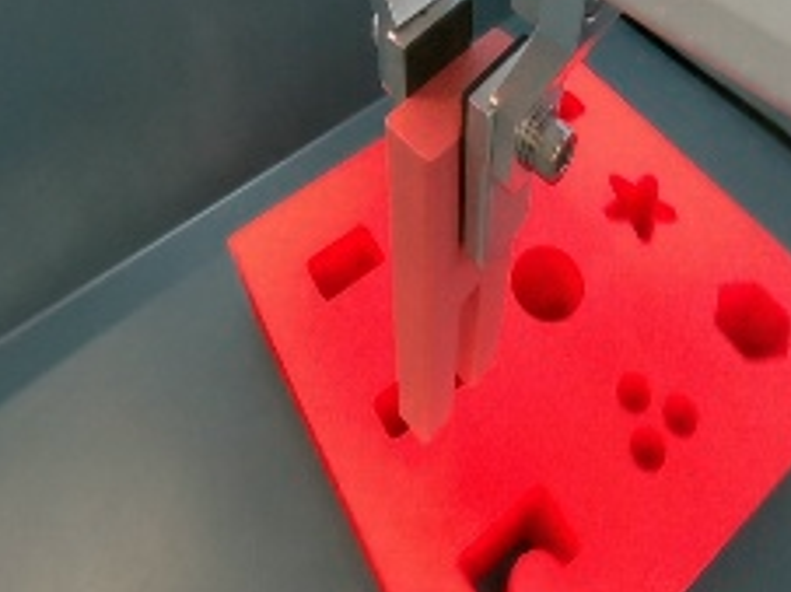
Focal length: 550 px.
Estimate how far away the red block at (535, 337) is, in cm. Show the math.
True size: about 22.6 cm
Edge pixels: (357, 529), (694, 168)
Size in the image = sqrt((694 - 357)^2 + (529 - 168)^2) = 494 px
Distance = focal length * true size / size in the image = 550 * 22.6 / 494 = 25.2 cm
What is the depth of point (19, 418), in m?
0.298
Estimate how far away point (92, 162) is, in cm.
31.6
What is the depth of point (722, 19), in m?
0.066
